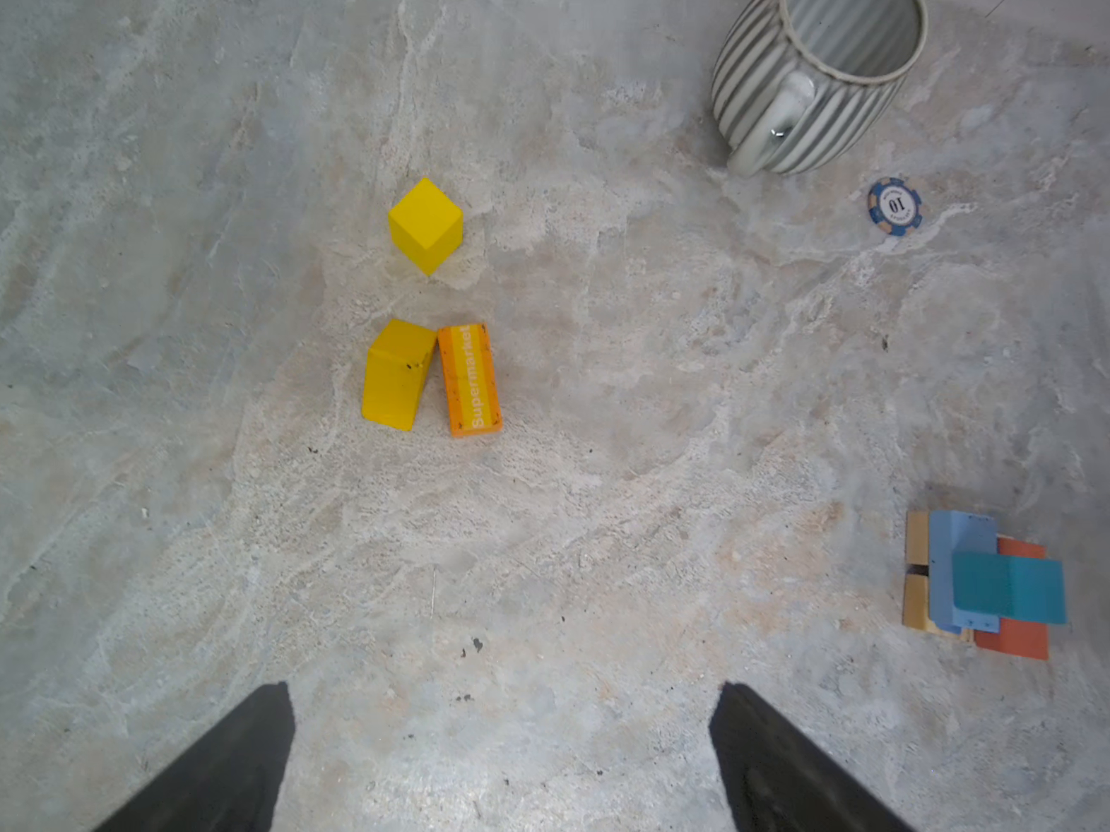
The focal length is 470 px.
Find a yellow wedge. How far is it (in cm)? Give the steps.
Location: (396, 373)
Edges: (366, 365), (425, 382)
Apparent span = sqrt((425 - 366)**2 + (382 - 365)**2) = 61 px
Real span ~ 3.2 cm
Depth = focal length * real span / apparent span = 470 * 3.2 / 61 = 24.7 cm
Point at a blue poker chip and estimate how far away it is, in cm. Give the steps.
Location: (894, 205)
Edges: (872, 187), (918, 227)
Apparent span = sqrt((918 - 872)**2 + (227 - 187)**2) = 61 px
Real span ~ 4.2 cm
Depth = focal length * real span / apparent span = 470 * 4.2 / 61 = 32.4 cm
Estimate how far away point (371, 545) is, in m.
0.261
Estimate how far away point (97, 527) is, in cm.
24.6
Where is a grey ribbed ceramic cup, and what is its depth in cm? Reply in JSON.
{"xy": [815, 80], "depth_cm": 25.2}
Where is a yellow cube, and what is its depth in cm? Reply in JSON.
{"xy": [427, 223], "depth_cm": 26.0}
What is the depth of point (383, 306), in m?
0.281
